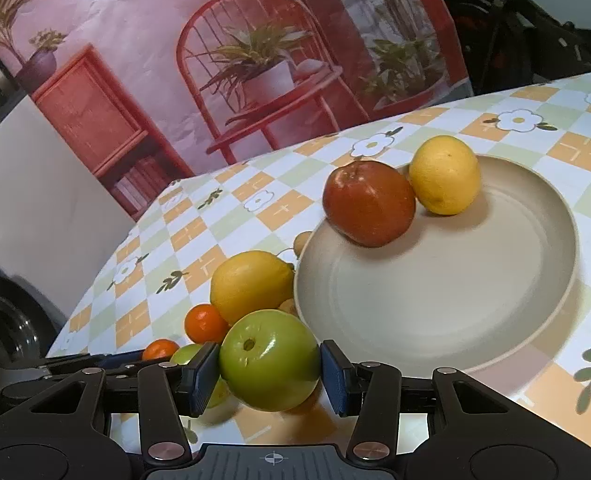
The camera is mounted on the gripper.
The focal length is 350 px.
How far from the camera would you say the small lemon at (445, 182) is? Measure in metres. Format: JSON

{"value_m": 0.220}

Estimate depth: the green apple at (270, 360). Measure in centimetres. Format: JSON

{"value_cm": 11.9}

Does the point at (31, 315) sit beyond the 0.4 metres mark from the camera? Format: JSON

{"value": true}

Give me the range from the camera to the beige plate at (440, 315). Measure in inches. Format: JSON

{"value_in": 7.6}

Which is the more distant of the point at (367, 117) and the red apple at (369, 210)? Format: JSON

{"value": "point at (367, 117)"}

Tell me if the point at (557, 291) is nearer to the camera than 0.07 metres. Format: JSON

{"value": false}

